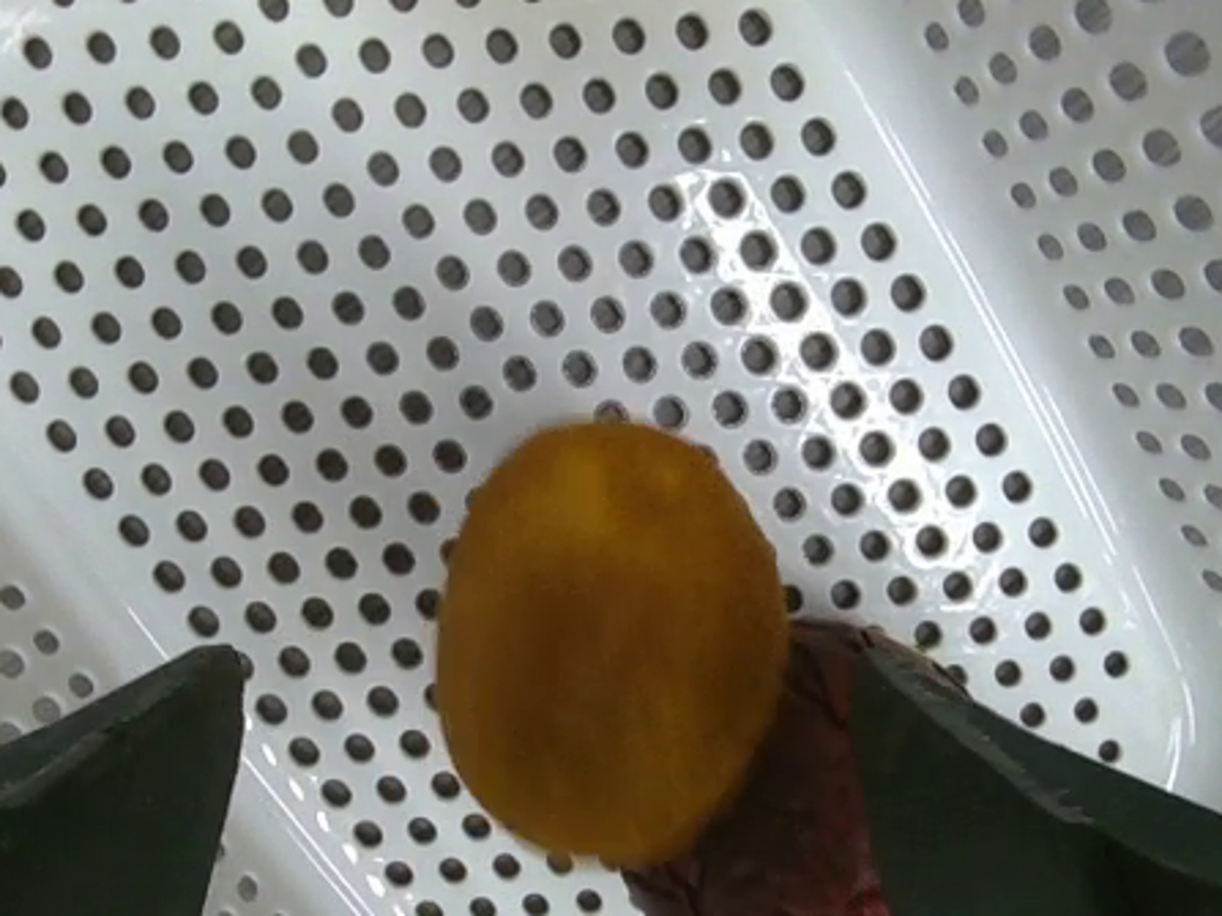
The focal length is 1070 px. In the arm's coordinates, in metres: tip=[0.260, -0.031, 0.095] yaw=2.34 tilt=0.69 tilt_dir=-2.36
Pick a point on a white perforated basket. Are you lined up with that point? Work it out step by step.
White perforated basket: pixel (140, 247)
Where the gripper would land if lowered vertically: (545, 642)
Error right in the picture ≈ -0.082 m
Error up in the picture ≈ 0.065 m
Picture right, in the arm's axes = (cos(yaw), sin(yaw)) = (cos(2.34), sin(2.34)) = (-0.696, 0.718)
Picture up, in the arm's axes = (-sin(yaw), cos(yaw)) = (-0.718, -0.696)
Move = error right × picture right + error up × picture up = -0.082 × (-0.696, 0.718) + 0.065 × (-0.718, -0.696) = (0.010, -0.104) m
Goal = tip + move = (0.260, -0.031) + (0.010, -0.104) = (0.270, -0.135) m
Distance to move = √(0.010² + (-0.104)²) = 0.104 m
Lined up (within 0.02 m)? 0.104 ≥ 0.02, so no
